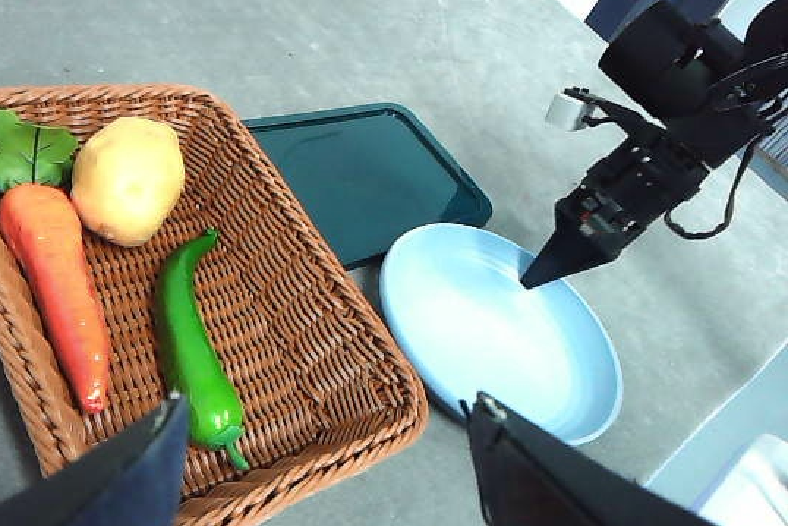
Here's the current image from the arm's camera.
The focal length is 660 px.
How should I move, left or right, to get my gripper in line with the orange carrot located at [60, 286]?
Answer:
left
Does the pepper located at [191, 350] appear on the right-hand side relative to the gripper? (Y/N)
Answer:
N
How far must the fingertips go to be at the pale blue plate located at [497, 326]?
Answer:
41.3cm
The basket located at [334, 353]: nearer than 60cm to the end effector's fingertips? (Y/N)
Answer:
Y
Say how far the tool tip is from the tan potato located at [129, 179].
Answer:
28.8cm
